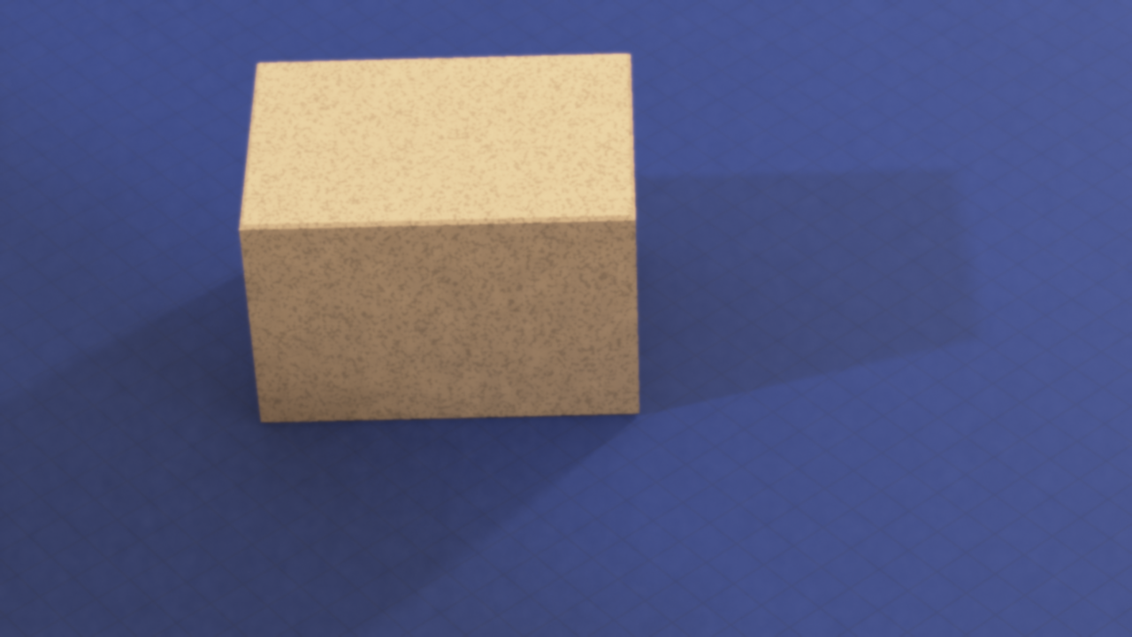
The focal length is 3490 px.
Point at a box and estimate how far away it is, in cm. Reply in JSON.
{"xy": [442, 238], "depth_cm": 73.9}
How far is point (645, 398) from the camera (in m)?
0.78
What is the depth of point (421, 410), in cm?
77.1
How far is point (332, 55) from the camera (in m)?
0.88
